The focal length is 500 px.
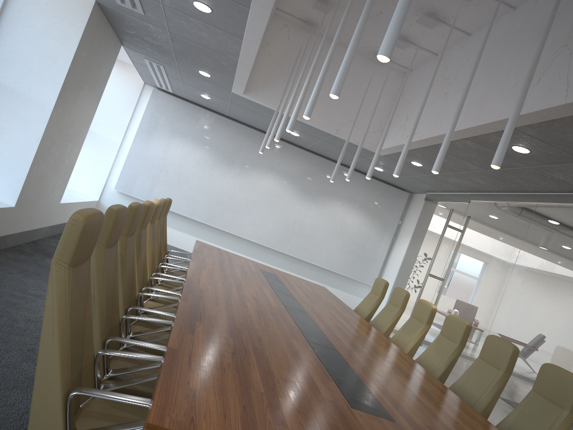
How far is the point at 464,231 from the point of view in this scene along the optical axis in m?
9.36

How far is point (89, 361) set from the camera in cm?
264

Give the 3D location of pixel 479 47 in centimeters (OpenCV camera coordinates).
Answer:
(248, -216, 638)

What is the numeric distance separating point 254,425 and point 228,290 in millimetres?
2711

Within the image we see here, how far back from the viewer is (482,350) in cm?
471

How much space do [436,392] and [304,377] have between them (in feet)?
4.68

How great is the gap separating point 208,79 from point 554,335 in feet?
21.3

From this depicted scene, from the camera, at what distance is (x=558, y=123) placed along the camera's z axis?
4.74 m

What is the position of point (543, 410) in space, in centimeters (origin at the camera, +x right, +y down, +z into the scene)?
(194, 147, 374)

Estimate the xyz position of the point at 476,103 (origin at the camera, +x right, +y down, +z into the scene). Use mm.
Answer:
(2246, -1320, 5866)

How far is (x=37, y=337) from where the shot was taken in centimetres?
424

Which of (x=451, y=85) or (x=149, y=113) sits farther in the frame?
(x=149, y=113)

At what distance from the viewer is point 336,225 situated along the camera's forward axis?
12.1 m

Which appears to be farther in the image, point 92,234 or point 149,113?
point 149,113

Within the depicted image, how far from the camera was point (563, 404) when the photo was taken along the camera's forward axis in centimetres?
362

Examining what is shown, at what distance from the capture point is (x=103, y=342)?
296 cm

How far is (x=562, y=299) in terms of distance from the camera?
6424 millimetres

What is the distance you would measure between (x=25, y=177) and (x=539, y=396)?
20.6ft

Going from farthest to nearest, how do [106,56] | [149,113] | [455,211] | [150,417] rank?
[149,113], [455,211], [106,56], [150,417]

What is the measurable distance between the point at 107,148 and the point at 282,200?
13.8 ft

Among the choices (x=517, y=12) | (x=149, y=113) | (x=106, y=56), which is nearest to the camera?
(x=517, y=12)

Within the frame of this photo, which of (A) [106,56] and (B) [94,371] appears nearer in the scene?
(B) [94,371]

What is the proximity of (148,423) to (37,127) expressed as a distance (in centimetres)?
584
